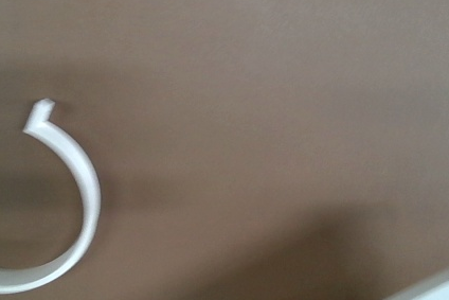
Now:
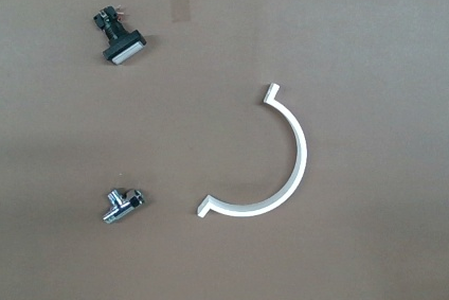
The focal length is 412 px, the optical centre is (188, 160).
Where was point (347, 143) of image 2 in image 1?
[163, 188]
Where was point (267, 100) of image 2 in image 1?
[31, 126]
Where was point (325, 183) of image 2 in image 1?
[132, 242]
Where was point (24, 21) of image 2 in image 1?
out of view
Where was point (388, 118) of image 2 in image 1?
[220, 155]
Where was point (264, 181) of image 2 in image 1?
[42, 238]
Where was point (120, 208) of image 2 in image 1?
out of view
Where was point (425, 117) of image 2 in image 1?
[271, 156]
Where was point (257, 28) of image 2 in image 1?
[18, 9]
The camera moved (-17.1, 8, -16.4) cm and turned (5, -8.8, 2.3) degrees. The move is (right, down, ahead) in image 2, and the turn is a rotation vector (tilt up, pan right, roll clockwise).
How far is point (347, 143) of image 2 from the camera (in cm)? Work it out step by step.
Same point in image 1: (163, 188)
Lens distortion: small
Corrected for the turn = (163, 188) rotated by (-5, 8.8, -2.3) degrees = (228, 224)
Parallax in x = 228 − 347 = -119 px
Pixels from centre = 228 − 188 = 40 px
Depth = (focal length × move right − pixels from centre × move ahead) ÷ parallax = (412 × (-17.1) − 40 × (-16.4)) ÷ (-119) = (-7045.2 − (-656)) ÷ (-119) = -6389.2 ÷ (-119) = 53.7 cm
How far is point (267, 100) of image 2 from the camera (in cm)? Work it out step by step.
Same point in image 1: (31, 126)
Lens distortion: small
Corrected for the turn = (31, 126) rotated by (-5, 8.8, -2.3) degrees = (100, 168)
Parallax in x = 100 − 267 = -167 px
Pixels from centre = 100 − 188 = -88 px
Depth = (focal length × move right − pixels from centre × move ahead) ÷ parallax = (412 × (-17.1) − (-88) × (-16.4)) ÷ (-167) = (-7045.2 − 1443.2) ÷ (-167) = -8488.4 ÷ (-167) = 50.8 cm
